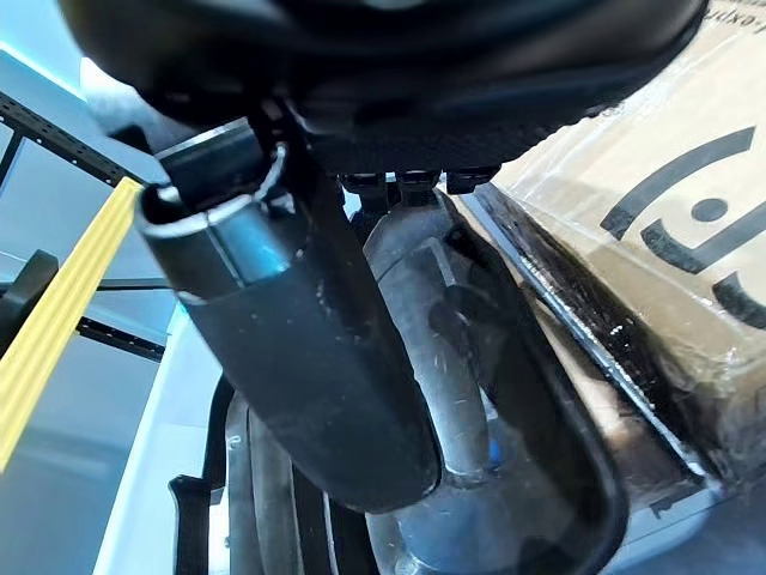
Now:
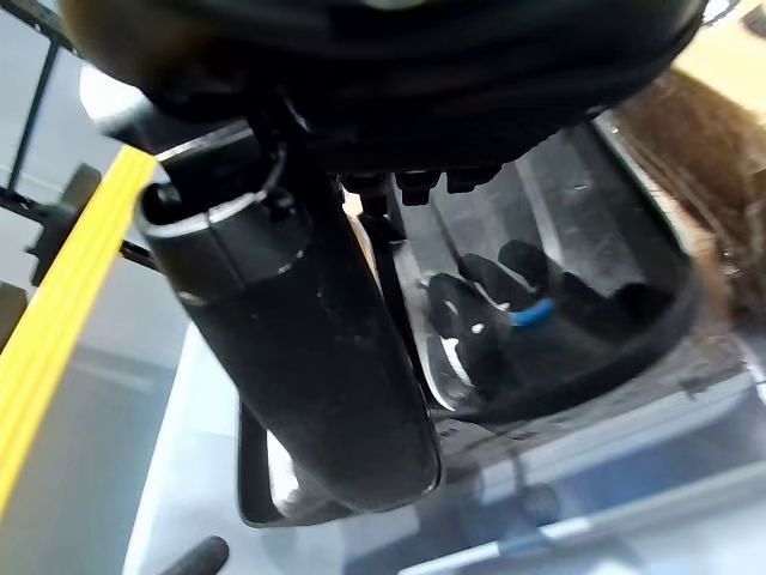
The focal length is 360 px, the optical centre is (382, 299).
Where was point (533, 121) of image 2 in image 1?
on the gripper
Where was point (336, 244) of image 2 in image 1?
on the gripper
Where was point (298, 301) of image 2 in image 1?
on the gripper
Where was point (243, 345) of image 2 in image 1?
on the gripper
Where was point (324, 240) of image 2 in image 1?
on the gripper
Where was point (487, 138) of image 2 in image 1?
on the gripper
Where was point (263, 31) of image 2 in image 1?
on the gripper
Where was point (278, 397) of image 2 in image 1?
on the gripper
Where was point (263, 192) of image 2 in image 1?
on the gripper
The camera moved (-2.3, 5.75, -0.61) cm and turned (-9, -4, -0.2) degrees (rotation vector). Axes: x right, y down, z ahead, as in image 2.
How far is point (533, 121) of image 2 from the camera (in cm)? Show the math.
Match in image 1: it moves with the camera, so can't triangulate
Depth by eye: about 5.6 cm
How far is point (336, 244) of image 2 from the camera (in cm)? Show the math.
Match in image 1: it moves with the camera, so can't triangulate
Depth by eye: about 6.4 cm
